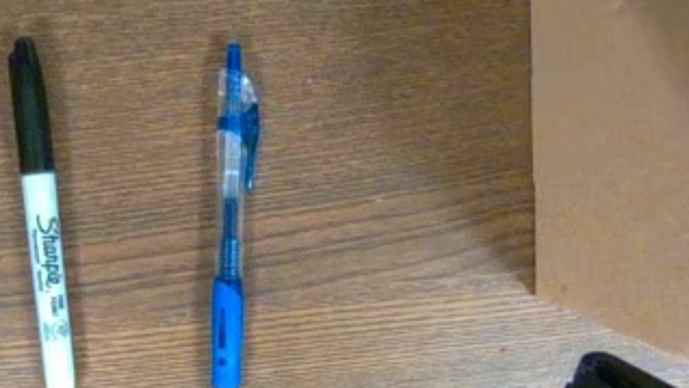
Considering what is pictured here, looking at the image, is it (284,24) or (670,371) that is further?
(670,371)

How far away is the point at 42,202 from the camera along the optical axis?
24.3 centimetres

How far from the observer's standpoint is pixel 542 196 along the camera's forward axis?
0.941 ft

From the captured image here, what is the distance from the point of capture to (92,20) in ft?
0.835

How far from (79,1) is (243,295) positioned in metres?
0.130

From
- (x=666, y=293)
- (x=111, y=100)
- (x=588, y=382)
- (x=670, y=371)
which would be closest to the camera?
(x=588, y=382)

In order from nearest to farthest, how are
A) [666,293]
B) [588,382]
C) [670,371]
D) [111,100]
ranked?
1. [588,382]
2. [666,293]
3. [111,100]
4. [670,371]

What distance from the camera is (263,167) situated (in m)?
0.271

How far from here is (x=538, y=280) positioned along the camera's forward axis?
0.293 metres

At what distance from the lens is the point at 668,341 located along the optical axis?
21.6cm

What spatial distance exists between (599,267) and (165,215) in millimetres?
152

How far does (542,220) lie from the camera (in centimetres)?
28.7

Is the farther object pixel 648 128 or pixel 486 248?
pixel 486 248

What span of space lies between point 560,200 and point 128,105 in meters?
0.164

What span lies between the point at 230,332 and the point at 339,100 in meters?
0.097

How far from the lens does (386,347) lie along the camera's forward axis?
11.18 inches

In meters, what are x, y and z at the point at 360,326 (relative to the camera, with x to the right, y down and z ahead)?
(0.005, 0.051, 0.281)

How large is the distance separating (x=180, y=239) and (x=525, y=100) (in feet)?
0.479

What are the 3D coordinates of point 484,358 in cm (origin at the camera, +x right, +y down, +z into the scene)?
(5.3, 6.4, 29.2)

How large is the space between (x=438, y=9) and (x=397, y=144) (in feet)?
0.182

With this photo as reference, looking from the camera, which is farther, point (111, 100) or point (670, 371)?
point (670, 371)

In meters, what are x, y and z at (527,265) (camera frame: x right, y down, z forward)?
(0.070, 0.027, 0.294)

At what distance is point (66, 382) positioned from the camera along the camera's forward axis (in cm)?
25.4
